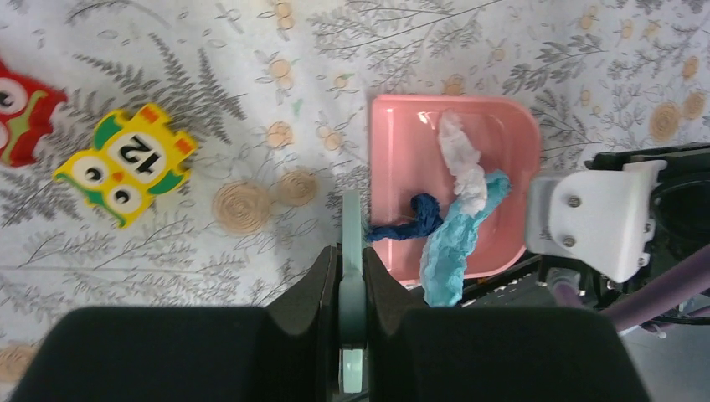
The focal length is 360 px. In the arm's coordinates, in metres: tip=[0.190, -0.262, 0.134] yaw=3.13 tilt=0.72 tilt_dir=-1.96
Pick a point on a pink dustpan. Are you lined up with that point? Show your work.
Pink dustpan: at (410, 172)
Where the gripper would land if lowered vertically: (300, 195)
Offset right in the picture: about 0.087 m
Offset up in the picture: about 0.015 m
Picture right, in the arm's axes = (cos(yaw), sin(yaw)) = (cos(3.13), sin(3.13)) = (-1.000, 0.012)
Picture up, in the arm's axes = (-sin(yaw), cos(yaw)) = (-0.012, -1.000)
Move = offset right * picture right + offset up * picture up = 0.087 * (-1.000, 0.012) + 0.015 * (-0.012, -1.000) = (-0.087, -0.014) m
Goal = tip + move = (0.190, -0.262) + (-0.087, -0.014) = (0.103, -0.276) m
Distance to move = sqrt((-0.087)^2 + (-0.014)^2) = 0.088 m
Lined up (within 0.02 m)? 0.088 >= 0.02, so no
